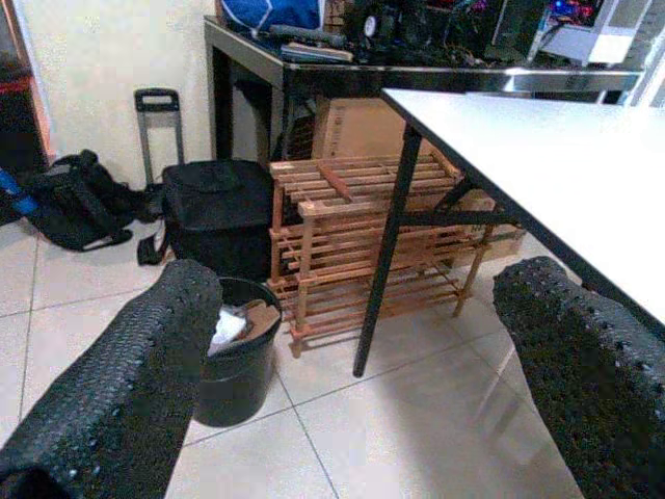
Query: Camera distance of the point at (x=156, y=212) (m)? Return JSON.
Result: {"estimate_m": 1.351}
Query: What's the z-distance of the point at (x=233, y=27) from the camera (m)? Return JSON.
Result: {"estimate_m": 1.160}
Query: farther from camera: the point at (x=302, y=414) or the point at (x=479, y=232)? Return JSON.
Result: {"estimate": "point at (x=479, y=232)"}
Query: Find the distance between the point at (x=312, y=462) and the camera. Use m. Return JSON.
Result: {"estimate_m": 0.831}
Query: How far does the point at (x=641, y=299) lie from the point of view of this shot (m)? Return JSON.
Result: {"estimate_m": 0.305}
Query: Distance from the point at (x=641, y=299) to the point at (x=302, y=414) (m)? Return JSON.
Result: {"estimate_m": 0.746}
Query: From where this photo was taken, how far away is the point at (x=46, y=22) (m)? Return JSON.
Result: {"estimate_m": 1.148}
